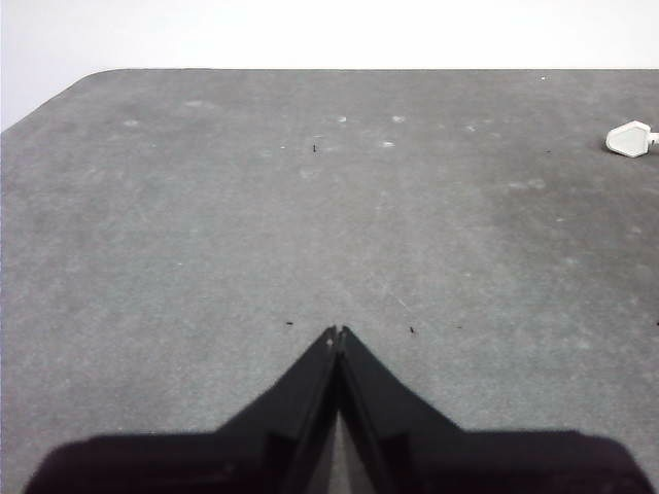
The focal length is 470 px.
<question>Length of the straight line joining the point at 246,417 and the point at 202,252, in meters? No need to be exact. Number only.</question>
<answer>0.26</answer>
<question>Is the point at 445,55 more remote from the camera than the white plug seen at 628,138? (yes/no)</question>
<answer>yes</answer>
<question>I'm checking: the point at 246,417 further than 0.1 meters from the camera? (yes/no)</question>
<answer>no</answer>
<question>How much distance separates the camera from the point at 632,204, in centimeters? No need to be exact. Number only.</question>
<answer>38</answer>
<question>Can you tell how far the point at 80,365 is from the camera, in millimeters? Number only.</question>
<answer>251</answer>
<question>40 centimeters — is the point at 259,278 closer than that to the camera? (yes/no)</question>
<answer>yes</answer>
